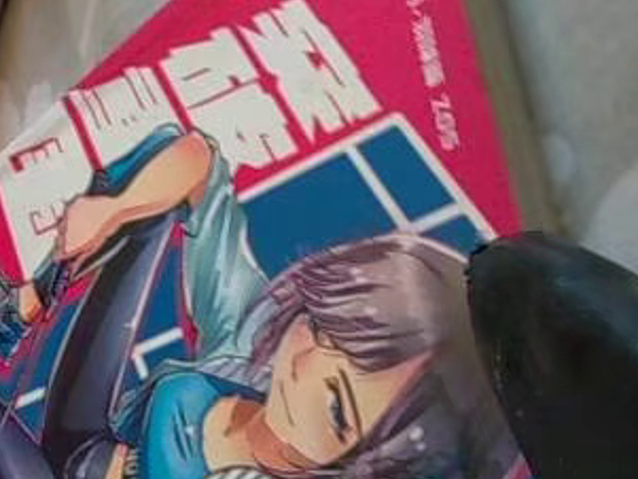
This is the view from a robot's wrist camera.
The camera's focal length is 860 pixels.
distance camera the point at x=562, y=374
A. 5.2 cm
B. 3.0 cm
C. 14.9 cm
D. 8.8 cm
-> D.
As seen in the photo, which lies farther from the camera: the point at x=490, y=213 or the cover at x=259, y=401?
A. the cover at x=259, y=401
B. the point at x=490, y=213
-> A.
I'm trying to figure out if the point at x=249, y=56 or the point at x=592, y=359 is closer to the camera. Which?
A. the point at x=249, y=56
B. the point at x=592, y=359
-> B.
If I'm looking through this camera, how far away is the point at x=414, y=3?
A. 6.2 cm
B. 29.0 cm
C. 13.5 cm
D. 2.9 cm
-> C.
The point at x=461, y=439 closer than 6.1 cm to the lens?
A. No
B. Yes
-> A.
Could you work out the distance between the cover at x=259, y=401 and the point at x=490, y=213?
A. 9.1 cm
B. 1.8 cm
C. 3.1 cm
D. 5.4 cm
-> D.
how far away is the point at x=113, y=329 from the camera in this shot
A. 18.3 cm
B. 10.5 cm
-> A.
